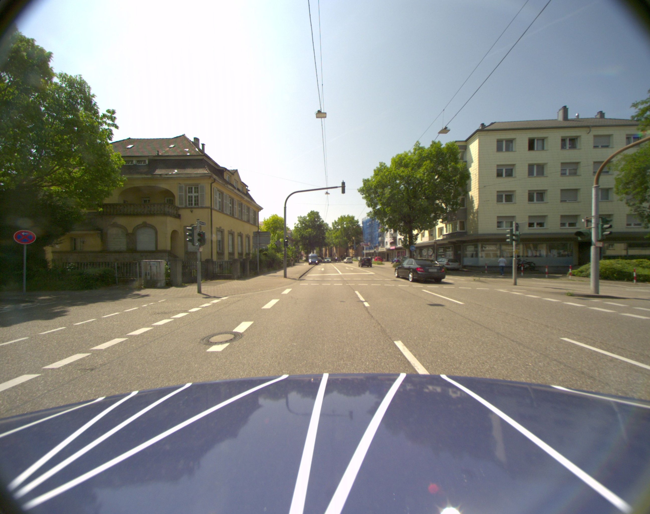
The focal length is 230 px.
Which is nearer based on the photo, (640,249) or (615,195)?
(615,195)

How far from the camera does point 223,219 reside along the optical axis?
884 inches

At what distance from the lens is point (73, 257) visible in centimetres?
1882

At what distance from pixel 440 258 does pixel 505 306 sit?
29386mm

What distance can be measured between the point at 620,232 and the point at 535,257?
29.8 ft

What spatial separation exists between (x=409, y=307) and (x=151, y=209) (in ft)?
68.8

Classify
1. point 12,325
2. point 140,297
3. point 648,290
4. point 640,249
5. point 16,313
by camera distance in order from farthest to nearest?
point 640,249, point 648,290, point 140,297, point 16,313, point 12,325

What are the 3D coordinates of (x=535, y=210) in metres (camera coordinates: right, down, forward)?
(22.73, -5.31, 24.86)

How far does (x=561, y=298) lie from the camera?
994 cm

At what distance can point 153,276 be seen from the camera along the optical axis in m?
12.2

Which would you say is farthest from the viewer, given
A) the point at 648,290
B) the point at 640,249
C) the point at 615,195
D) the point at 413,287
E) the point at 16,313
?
the point at 640,249

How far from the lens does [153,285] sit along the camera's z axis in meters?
12.3

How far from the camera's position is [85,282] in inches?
454

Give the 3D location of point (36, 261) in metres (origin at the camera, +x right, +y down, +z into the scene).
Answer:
(-15.64, 0.09, 12.33)

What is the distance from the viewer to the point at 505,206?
25064mm

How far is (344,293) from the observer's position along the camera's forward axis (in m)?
11.6

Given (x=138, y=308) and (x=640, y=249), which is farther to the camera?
(x=640, y=249)

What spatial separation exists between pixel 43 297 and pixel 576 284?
103 ft

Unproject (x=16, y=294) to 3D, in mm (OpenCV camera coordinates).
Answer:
(-14929, 1692, 11017)

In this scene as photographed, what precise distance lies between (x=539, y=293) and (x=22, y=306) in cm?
2298

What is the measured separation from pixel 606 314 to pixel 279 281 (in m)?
15.1

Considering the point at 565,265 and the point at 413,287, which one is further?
the point at 565,265

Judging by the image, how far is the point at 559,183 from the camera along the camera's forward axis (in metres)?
24.8
